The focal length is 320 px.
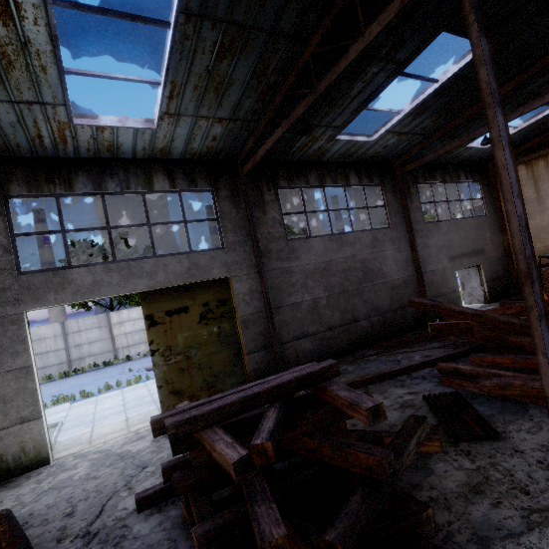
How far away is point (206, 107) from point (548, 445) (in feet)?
32.4

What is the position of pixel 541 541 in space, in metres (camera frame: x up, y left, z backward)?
(-2.93, -2.94, -3.43)

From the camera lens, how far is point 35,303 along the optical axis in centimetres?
824

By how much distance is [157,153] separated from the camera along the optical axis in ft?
32.3

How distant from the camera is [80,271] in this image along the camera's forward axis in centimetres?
877

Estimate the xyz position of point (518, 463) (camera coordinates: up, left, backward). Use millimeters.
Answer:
(-2833, -3653, -4690)

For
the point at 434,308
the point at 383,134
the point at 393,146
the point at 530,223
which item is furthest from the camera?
the point at 530,223

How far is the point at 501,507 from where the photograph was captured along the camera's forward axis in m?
3.98

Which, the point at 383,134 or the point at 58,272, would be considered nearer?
the point at 58,272

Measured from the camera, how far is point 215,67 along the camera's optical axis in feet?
23.4

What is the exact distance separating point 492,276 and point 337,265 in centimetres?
1090

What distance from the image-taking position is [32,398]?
7.98m

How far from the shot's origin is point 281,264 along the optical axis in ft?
38.3

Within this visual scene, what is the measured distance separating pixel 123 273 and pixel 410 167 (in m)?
12.6

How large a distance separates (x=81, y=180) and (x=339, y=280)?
30.5 ft

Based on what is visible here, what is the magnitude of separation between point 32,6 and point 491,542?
9713 millimetres

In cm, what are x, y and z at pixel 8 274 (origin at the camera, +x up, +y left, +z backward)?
(-1, 665, -806)

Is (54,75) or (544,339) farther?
(54,75)

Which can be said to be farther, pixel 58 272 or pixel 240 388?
pixel 58 272

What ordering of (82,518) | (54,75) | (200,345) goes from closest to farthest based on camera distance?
(82,518) < (54,75) < (200,345)

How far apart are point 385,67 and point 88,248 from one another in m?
23.8

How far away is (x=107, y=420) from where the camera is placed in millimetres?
10769

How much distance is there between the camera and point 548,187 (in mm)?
16587
